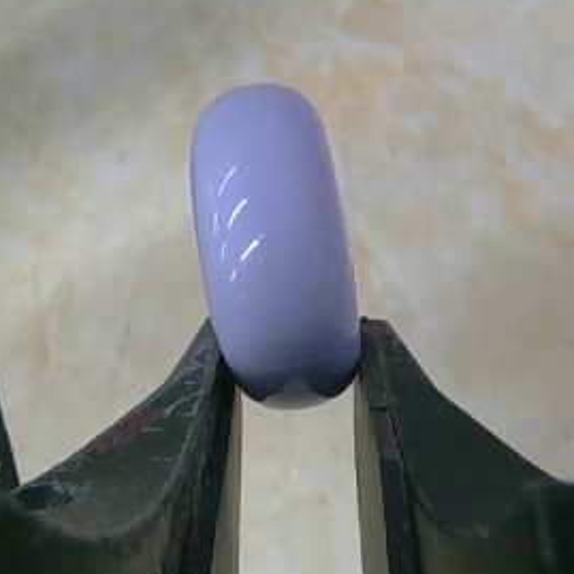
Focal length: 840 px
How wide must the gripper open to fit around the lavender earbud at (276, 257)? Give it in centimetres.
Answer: Approximately 2.0 cm.
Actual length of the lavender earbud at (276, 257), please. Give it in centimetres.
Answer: Approximately 4.7 cm.
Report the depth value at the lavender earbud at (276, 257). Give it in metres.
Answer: Around 0.110 m.
